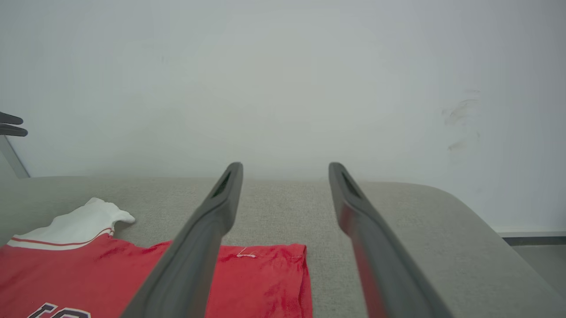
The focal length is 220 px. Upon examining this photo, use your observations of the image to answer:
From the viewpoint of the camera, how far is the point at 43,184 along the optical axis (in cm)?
49.3

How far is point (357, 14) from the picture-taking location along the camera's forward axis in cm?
45.5

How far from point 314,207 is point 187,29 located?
490 mm

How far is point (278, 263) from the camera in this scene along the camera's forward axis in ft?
0.886

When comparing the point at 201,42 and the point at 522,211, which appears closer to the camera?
the point at 201,42

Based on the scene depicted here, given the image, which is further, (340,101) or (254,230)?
(340,101)

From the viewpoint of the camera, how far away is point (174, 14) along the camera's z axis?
485 mm

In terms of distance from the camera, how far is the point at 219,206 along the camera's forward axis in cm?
8.3

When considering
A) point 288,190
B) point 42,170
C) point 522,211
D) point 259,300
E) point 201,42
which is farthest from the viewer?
point 42,170

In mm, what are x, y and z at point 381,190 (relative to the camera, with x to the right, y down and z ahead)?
(198, 67, 427)

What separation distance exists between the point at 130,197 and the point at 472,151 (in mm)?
813

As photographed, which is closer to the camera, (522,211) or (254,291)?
(254,291)

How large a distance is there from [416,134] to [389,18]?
282mm

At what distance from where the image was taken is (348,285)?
245mm

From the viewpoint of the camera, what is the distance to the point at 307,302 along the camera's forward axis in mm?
228

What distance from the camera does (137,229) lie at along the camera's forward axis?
0.330 m

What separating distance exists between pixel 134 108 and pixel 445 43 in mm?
789

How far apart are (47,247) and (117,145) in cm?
41.9

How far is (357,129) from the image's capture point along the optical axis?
559mm

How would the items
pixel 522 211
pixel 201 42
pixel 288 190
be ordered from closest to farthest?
pixel 288 190, pixel 201 42, pixel 522 211

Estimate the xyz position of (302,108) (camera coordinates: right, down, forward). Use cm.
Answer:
(5.3, -12.3, 55.0)

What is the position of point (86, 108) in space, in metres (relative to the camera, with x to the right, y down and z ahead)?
(-0.568, -0.141, 0.608)

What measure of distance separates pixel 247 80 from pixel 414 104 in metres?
0.410
